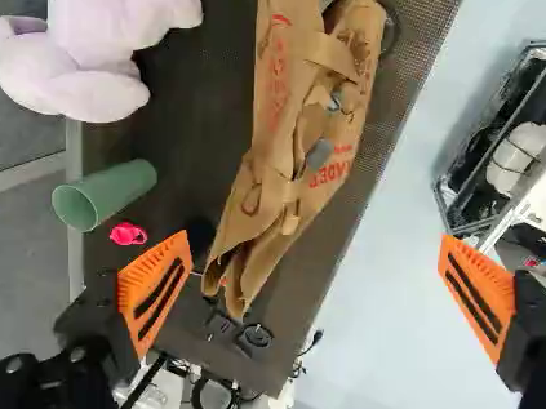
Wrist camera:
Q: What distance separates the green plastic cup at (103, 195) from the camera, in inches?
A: 22 inches.
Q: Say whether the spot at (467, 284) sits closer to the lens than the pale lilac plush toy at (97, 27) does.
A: Yes.
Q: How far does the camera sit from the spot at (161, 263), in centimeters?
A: 16 centimeters.
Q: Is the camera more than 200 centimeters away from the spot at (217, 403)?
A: No.
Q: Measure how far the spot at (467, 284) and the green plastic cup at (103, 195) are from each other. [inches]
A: 23 inches.
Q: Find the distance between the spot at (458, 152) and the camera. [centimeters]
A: 99 centimeters.
